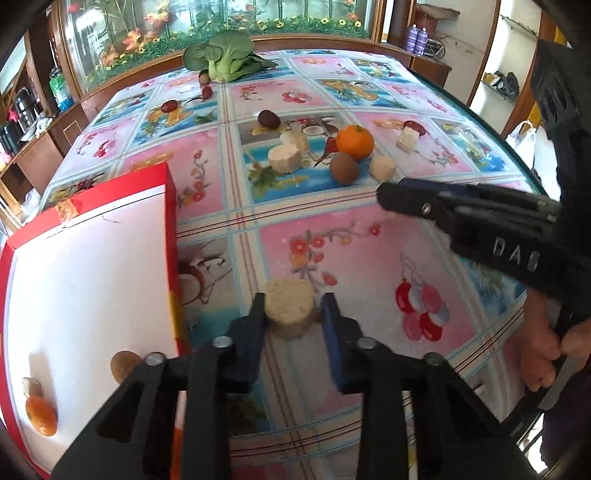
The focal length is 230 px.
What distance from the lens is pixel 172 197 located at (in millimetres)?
157

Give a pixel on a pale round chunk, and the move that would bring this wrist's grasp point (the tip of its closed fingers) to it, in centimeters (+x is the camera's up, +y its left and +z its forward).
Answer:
(289,313), offset (0.2, 0.2, -2.7)

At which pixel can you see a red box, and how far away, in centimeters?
(170, 236), 13.1 centimeters

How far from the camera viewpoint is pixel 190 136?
0.718 feet

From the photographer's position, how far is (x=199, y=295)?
129 millimetres

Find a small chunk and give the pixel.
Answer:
(31, 386)

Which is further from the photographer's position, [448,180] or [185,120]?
[185,120]

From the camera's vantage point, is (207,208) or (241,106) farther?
(241,106)

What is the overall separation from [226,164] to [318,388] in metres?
0.19

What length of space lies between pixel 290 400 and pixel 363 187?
164mm

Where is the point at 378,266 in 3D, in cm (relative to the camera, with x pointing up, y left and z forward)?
(-1.5, -5.6, 14.2)

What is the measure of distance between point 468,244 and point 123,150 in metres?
0.35

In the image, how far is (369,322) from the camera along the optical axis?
122 millimetres

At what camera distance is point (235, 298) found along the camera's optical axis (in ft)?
0.42

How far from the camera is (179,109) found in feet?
0.87

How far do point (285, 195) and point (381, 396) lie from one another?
0.15m

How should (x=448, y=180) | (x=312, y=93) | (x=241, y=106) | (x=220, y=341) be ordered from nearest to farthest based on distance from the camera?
(x=220, y=341), (x=448, y=180), (x=241, y=106), (x=312, y=93)

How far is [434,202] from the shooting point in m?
0.10

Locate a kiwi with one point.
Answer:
(123, 365)

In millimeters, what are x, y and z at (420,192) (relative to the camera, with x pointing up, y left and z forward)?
(28, -69, 108)

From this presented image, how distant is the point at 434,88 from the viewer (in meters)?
0.39
